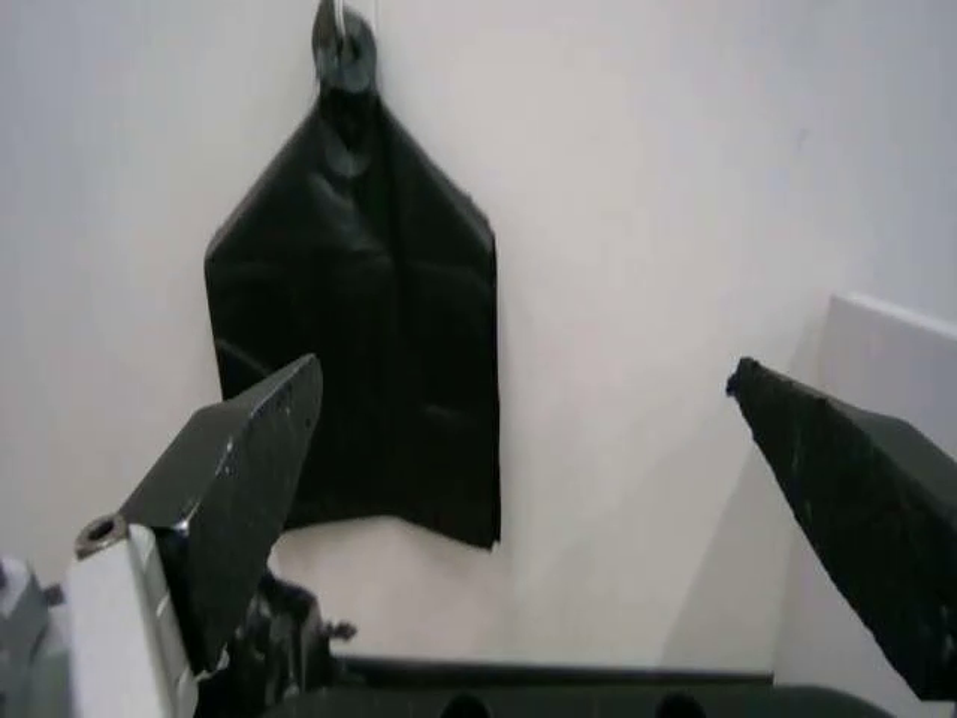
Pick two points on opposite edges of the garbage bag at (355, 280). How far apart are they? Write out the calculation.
Real span ≈ 29.7 cm
Endpoints: (207, 284), (495, 278)
Span in pixels = √((495 − 207)² + (284 − 278)²) = 288 px
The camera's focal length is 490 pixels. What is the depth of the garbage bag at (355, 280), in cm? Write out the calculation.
Depth = focal length × real span / span in pixels = 490 × 29.7 / 288 = 50.5 cm
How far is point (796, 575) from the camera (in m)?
0.559
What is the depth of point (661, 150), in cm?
49.1
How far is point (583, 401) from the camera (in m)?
0.551
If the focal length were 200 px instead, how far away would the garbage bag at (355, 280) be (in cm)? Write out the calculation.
Depth = focal length × real span / span in pixels = 200 × 29.7 / 288 = 20.6 cm
